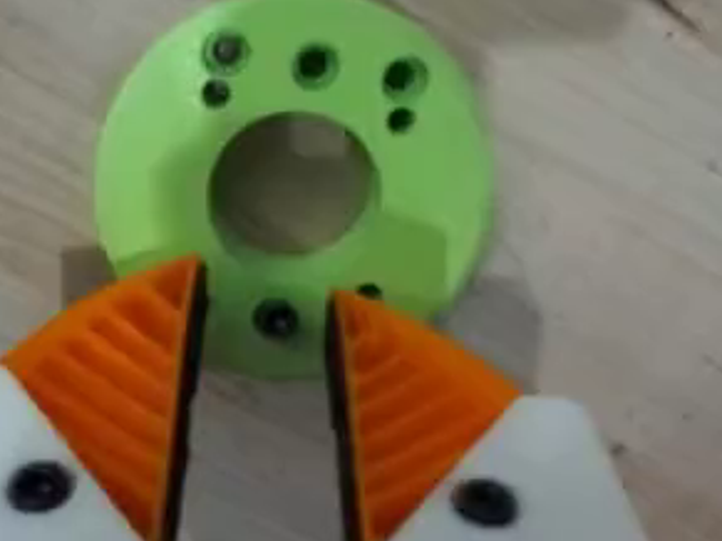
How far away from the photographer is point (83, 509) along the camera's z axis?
0.135 metres

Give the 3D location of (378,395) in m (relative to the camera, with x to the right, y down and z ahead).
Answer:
(0.003, 0.023, 0.170)

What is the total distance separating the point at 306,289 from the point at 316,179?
0.088 feet

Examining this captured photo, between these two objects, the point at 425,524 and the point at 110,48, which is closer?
the point at 425,524

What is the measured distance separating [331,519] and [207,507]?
34 millimetres

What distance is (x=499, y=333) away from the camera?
236 mm

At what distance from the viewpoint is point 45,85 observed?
0.203m

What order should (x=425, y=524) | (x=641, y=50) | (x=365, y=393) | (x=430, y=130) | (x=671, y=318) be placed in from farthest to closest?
(x=671, y=318), (x=641, y=50), (x=430, y=130), (x=365, y=393), (x=425, y=524)

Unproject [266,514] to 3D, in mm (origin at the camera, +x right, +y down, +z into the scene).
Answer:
(-26, 66, 244)

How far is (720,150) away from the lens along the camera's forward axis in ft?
0.748

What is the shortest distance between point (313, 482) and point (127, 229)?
8.9 cm

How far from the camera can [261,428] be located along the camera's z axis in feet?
0.774

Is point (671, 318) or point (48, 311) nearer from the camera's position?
point (48, 311)

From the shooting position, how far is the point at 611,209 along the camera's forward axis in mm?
229

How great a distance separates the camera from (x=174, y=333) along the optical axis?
6.76 inches

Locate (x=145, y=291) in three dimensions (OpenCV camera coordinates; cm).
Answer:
(-4.3, 0.4, 17.7)

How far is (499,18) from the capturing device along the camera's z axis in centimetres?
21.2

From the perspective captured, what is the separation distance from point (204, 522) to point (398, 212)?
103 mm

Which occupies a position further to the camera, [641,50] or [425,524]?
[641,50]

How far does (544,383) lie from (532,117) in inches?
2.69

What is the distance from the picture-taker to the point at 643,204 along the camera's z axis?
0.230 metres

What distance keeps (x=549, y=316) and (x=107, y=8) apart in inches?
5.14

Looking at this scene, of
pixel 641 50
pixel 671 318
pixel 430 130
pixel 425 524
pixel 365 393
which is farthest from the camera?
pixel 671 318
